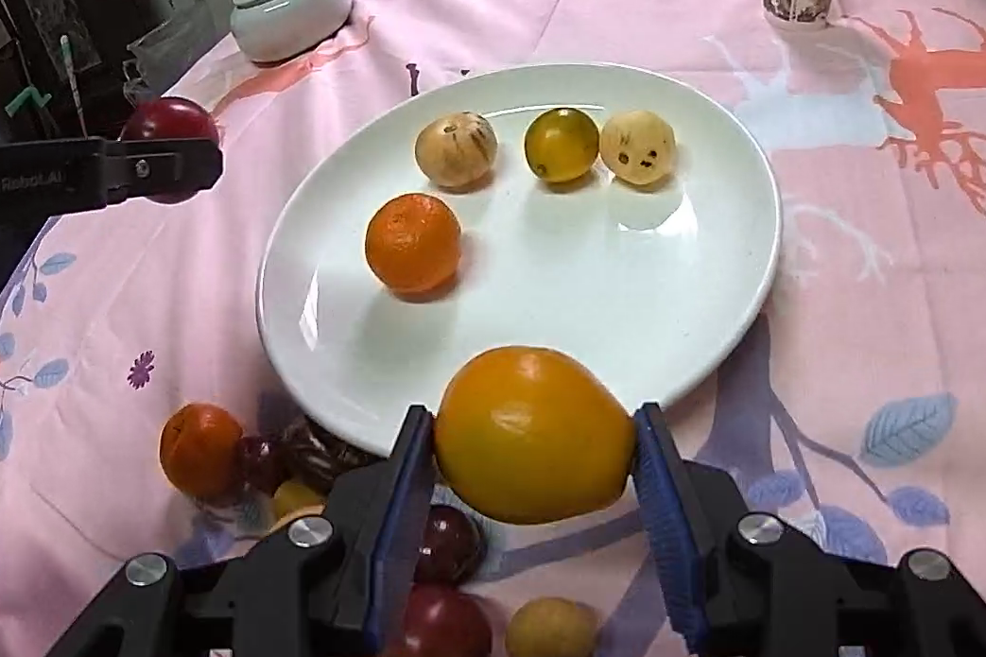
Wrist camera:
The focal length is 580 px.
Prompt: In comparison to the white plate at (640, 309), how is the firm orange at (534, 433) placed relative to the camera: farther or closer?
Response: closer

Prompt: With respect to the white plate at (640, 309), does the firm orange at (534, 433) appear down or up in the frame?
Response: down

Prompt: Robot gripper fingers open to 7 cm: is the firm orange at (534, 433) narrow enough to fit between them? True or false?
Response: true

